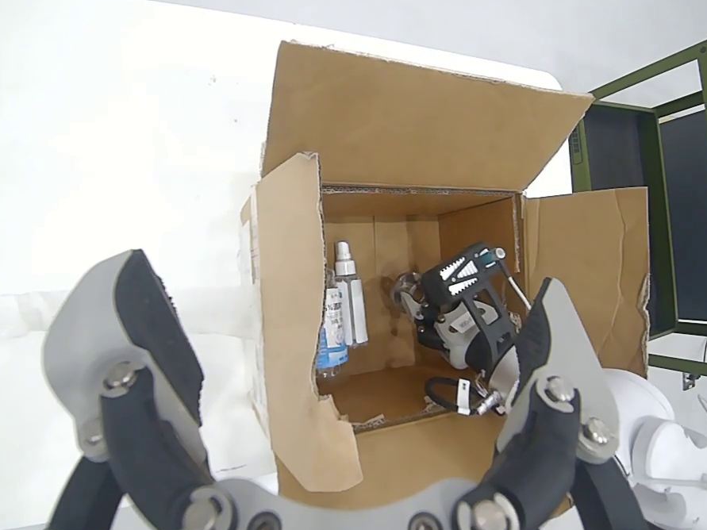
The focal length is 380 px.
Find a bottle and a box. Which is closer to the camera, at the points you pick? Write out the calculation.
Bottle: pixel (356, 331), depth ≈ 49.3 cm
Box: pixel (405, 163), depth ≈ 35.2 cm
Compare the depths: 35.2 < 49.3
Answer: box
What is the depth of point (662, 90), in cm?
166.7
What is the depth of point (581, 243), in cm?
41.2
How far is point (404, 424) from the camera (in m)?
0.376
